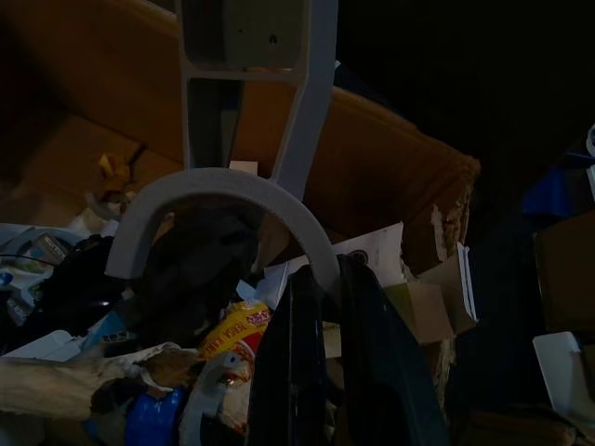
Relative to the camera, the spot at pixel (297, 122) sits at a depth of five inches.
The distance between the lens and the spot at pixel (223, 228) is ten inches.
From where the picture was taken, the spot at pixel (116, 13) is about eleven inches away.
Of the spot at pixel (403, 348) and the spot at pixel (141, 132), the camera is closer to the spot at pixel (403, 348).
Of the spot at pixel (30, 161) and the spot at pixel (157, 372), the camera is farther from the spot at pixel (30, 161).
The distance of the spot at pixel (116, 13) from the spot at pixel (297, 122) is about ten inches.
